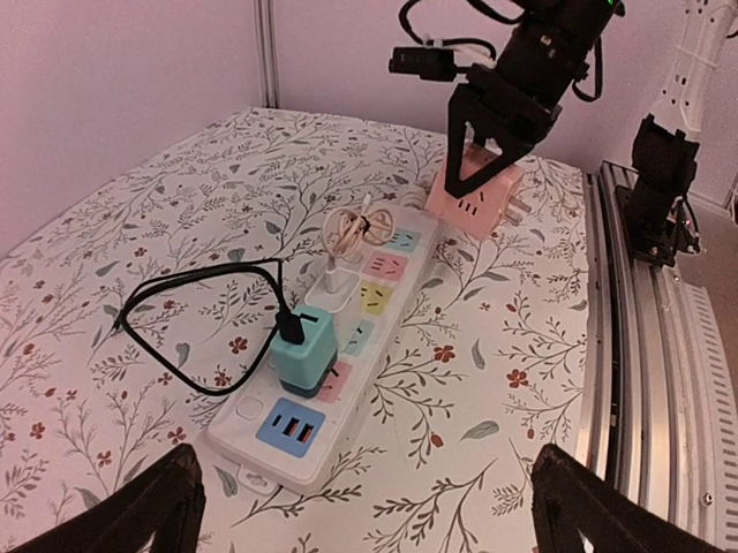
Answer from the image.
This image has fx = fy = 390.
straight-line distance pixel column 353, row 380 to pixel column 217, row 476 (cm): 11.5
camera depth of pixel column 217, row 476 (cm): 22.4
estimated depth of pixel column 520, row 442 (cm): 24.5
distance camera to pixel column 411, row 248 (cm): 36.3
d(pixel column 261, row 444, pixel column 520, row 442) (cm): 17.6
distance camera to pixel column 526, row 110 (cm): 23.5
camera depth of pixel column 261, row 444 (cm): 21.6
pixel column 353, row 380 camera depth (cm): 25.4
